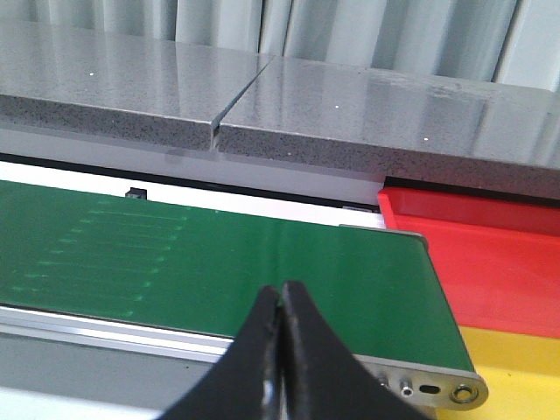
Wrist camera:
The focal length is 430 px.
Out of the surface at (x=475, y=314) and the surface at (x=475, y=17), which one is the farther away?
surface at (x=475, y=17)
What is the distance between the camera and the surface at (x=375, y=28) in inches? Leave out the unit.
44.0
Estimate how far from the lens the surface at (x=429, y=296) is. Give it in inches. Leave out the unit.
12.2
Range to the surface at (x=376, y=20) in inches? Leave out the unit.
43.8
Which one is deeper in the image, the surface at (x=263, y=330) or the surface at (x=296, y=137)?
surface at (x=296, y=137)
